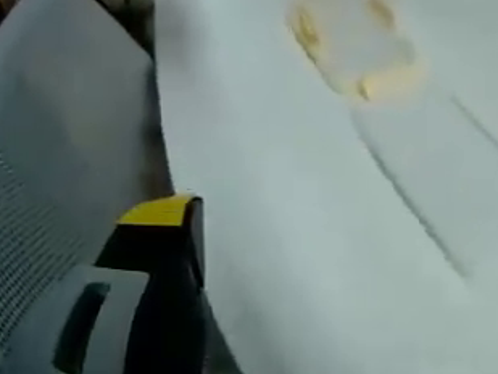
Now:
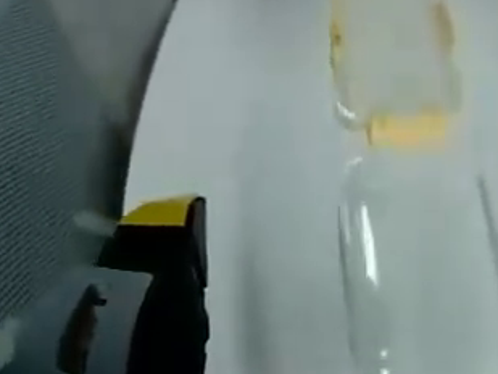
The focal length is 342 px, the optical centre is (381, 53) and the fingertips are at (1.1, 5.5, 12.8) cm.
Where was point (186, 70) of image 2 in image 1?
[191, 97]
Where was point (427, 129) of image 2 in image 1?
[401, 80]
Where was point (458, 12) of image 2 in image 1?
[389, 0]
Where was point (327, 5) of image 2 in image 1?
[285, 20]
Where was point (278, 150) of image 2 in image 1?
[298, 126]
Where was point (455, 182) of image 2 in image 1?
[437, 107]
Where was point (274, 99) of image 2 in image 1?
[277, 93]
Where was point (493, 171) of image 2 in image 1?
[464, 95]
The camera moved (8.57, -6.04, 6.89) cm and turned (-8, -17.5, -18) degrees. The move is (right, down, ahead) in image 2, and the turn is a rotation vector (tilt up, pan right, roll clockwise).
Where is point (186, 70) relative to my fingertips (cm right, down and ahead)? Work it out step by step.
Same point in image 1: (191, 97)
Lens distortion: large, but it has little effect on this depth
Without the rotation = (191, 97) rotated by (8, 17.5, 18) degrees = (313, 8)
Disparity in x = 313 − 186 = 127 px
Pixels from centre = 313 − 381 = -68 px
Depth = (focal length × move right − pixels from centre × move ahead) ÷ disparity = (342 × 8.57 − (-68) × 6.89) ÷ 127 = (2930.94 − (-468.52)) ÷ 127 = 3399.46 ÷ 127 = 26.8 cm
Right of the camera ≈ -17.3 cm
Down from the camera ≈ 1.5 cm
Offset = (right, down, depth) − fingertips = (-17.3, 1.5, 26.8) − (1.1, 5.5, 12.8) = (-18.4, -4.0, 14.0) cm
Between the fingers? no
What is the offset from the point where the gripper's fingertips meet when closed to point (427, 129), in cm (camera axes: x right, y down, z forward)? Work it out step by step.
Same point in image 1: (401, 80)
Lens distortion: small
Without the rotation = (401, 80) rotated by (8, 17.5, 18) degrees = (507, 55)
Disparity in x = 507 − 427 = 80 px
Pixels from centre = 507 − 381 = 126 px
Depth = (focal length × move right − pixels from centre × move ahead) ÷ disparity = (342 × 8.57 − 126 × 6.89) ÷ 80 = (2930.94 − 868.14) ÷ 80 = 2062.8 ÷ 80 = 25.8 cm
Right of the camera ≈ 3.5 cm
Down from the camera ≈ 5.9 cm
Offset = (right, down, depth) − fingertips = (3.5, 5.9, 25.8) − (1.1, 5.5, 12.8) = (2.4, 0.4, 13.0) cm
Between the fingers? no
